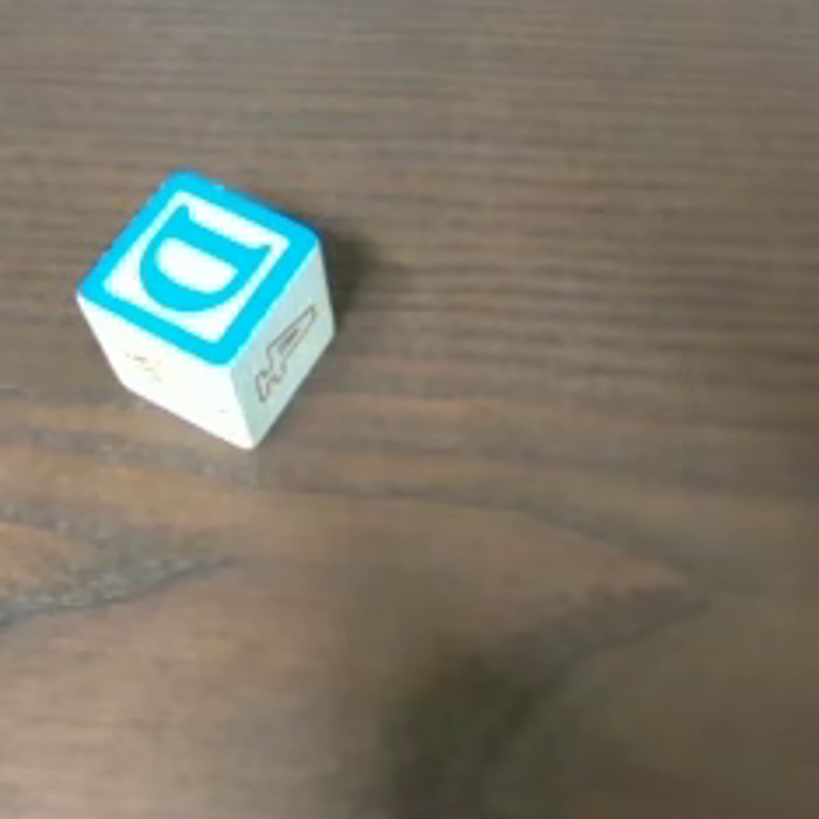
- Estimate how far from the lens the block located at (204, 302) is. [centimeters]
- The camera is separated from the block located at (204, 302) by 17.6 centimetres.
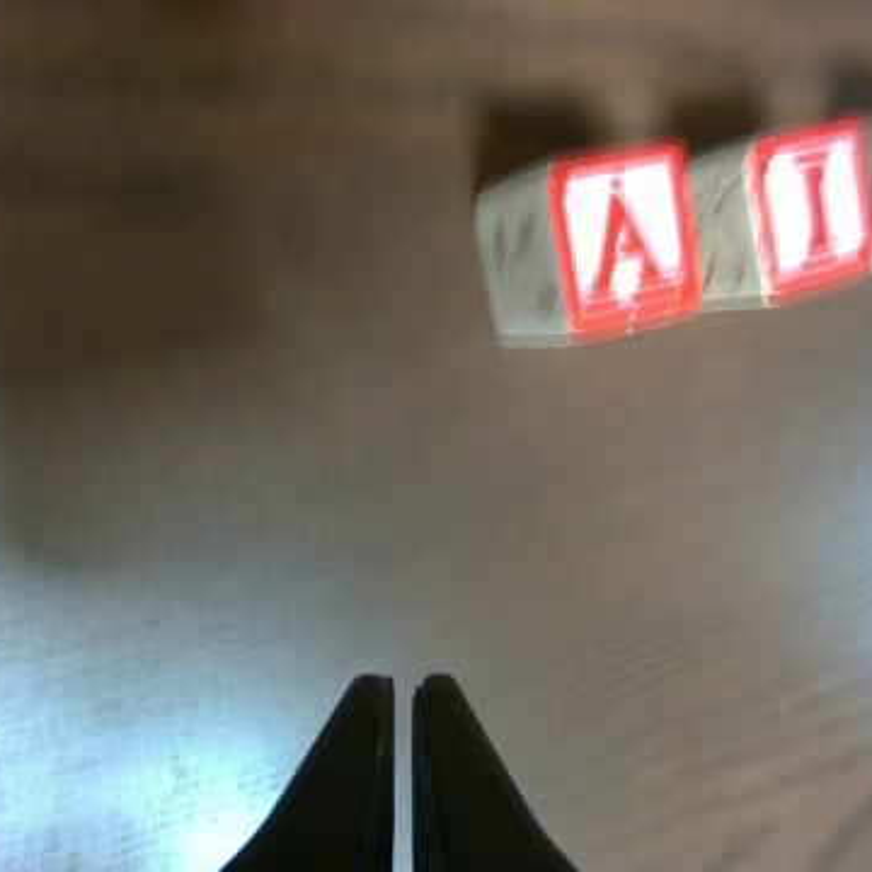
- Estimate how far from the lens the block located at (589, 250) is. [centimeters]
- The camera is separated from the block located at (589, 250) by 13.9 centimetres.
